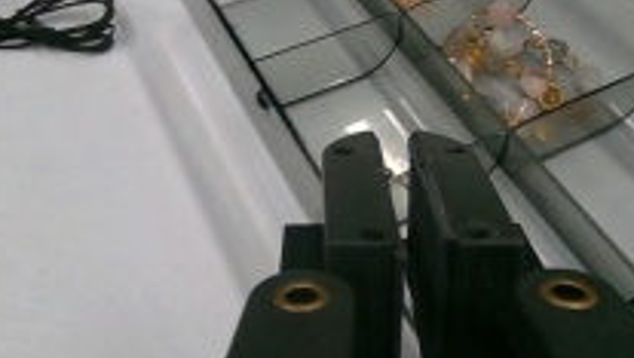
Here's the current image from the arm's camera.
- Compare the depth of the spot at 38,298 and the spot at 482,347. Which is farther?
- the spot at 38,298
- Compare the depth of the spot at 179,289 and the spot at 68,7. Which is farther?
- the spot at 68,7
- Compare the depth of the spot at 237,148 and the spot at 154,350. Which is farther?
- the spot at 237,148
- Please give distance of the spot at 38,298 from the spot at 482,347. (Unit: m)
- 0.149 m
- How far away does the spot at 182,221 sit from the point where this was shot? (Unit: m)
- 0.201 m
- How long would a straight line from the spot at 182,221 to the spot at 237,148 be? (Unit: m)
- 0.031 m
